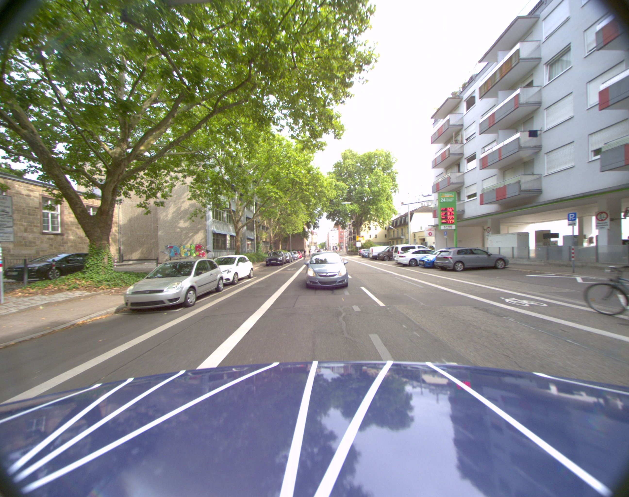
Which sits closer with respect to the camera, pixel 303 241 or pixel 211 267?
pixel 211 267

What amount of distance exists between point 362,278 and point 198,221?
73.3 ft

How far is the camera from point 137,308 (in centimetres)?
576

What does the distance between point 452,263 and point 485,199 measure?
7.49 m

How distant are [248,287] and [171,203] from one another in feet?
73.2

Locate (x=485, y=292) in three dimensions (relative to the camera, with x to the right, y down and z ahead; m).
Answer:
(6.17, 1.49, 8.05)

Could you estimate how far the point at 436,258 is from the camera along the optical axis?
1503cm

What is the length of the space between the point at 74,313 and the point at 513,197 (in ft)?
74.0

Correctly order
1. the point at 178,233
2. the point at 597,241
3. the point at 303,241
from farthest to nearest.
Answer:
the point at 303,241 → the point at 178,233 → the point at 597,241

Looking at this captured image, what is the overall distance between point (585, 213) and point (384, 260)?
17.1 meters

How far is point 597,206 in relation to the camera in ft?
39.6

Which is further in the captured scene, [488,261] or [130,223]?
[130,223]

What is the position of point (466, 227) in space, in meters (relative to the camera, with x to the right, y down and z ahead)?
(18.41, -2.82, 27.03)

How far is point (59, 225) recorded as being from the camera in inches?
799

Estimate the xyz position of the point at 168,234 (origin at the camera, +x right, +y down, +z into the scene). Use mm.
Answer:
(-17559, -1985, 26398)

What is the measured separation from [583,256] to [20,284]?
93.0 feet

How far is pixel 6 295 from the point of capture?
27.1ft

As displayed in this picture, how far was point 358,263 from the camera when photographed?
23965 millimetres

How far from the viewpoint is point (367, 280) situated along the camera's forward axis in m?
11.4

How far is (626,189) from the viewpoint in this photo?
996 cm

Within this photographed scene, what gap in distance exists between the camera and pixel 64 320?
587cm

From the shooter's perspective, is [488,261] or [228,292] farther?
[488,261]

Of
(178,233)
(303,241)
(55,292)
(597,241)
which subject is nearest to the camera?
(55,292)
